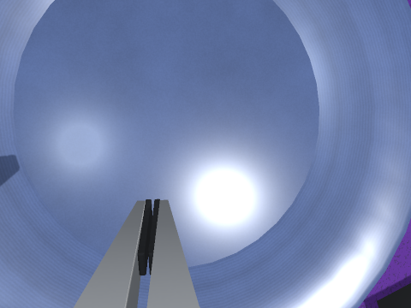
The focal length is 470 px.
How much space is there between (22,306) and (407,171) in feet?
0.64

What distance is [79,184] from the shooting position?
206 millimetres

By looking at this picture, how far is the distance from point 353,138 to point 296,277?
3.00 inches

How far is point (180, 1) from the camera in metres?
0.22

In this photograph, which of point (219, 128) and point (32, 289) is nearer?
point (32, 289)

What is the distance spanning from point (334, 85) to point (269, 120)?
1.55 inches

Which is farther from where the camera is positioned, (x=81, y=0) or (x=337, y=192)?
(x=337, y=192)

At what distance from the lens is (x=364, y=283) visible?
235 millimetres

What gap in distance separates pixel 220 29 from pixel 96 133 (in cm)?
7.8

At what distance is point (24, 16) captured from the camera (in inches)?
7.75

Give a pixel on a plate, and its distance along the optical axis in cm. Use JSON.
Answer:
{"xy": [171, 115], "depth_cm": 21.9}

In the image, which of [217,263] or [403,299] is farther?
[403,299]

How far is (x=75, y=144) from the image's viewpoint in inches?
8.08

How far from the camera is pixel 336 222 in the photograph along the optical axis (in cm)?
23.9

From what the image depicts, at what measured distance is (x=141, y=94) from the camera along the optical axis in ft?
0.70

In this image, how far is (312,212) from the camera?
23.8 centimetres

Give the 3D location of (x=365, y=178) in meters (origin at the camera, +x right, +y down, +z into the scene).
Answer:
(0.081, 0.012, 0.242)

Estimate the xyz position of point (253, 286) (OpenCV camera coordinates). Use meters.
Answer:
(0.023, 0.064, 0.226)
